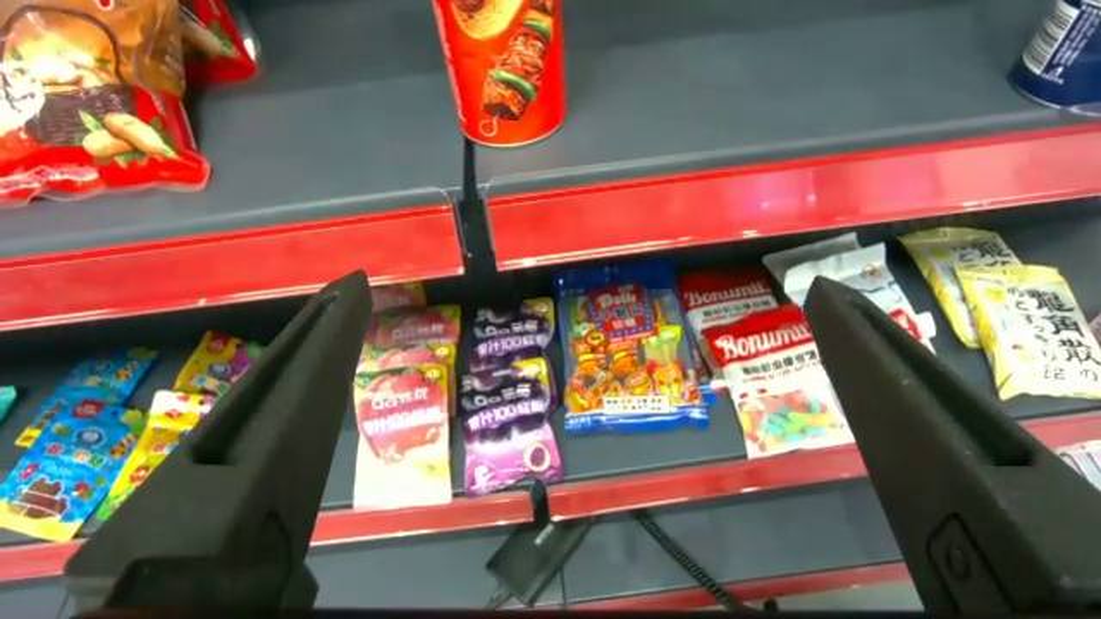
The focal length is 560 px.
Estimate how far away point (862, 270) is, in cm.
71.4
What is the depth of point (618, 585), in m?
0.94
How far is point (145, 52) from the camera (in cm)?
35.1
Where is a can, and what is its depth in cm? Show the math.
Pixel: (503, 43)
Edge pixels: (450, 73), (563, 70)
Size in the image = sqrt((563 - 450)^2 + (73 - 70)^2) = 113 px
Physical size ≈ 6.2 cm
Distance = focal length * physical size / size in the image = 560 * 6.2 / 113 = 30.7 cm
